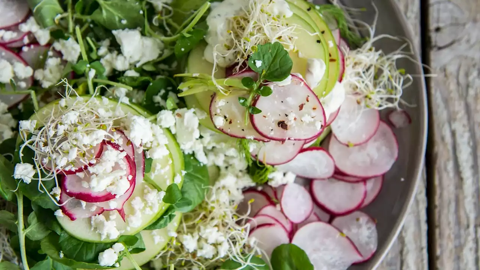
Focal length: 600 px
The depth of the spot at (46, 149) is 28.1 centimeters.
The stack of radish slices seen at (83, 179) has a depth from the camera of 28.1 centimeters.
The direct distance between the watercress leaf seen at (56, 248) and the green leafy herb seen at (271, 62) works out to 13.9 centimeters.
